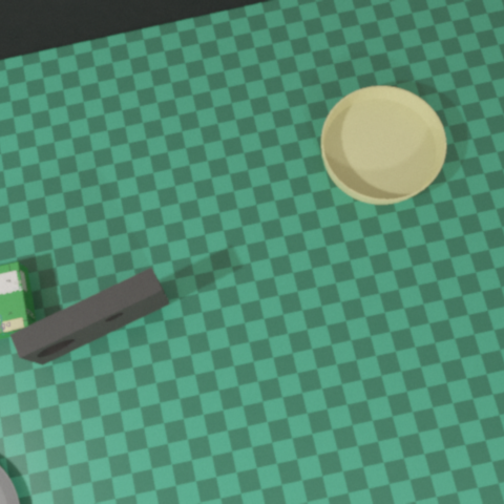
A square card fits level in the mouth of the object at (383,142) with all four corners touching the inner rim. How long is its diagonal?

about 11.8 cm

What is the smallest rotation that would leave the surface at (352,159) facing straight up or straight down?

about 0°

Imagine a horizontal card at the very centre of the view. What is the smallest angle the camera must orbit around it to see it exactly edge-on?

about 76°

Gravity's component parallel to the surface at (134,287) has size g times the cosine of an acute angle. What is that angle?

about 90°

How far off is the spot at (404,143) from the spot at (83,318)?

about 36.5 cm

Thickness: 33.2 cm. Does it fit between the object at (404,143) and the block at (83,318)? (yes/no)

no

